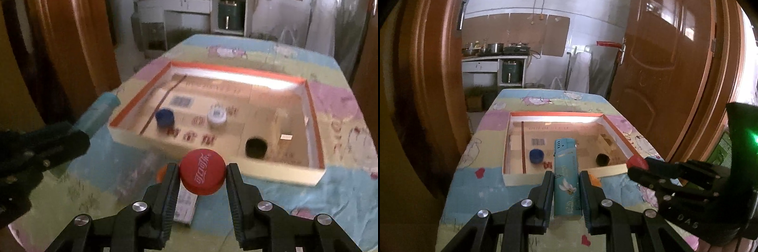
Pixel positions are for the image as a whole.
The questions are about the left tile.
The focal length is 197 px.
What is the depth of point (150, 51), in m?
2.149
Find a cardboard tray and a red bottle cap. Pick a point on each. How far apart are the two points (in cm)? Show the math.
Cardboard tray: pixel (291, 173), depth ≈ 20.9 cm
Red bottle cap: pixel (203, 172), depth ≈ 11.5 cm
Difference in the image plane ≈ 10.8 cm
Depth difference = 20.9 − 11.5 = 9.4 cm
Distance = √(difference in the image plane² + depth difference²) = √(10.8² + 9.4²) = 14.3 cm
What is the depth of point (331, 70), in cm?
48.0
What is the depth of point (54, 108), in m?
0.285
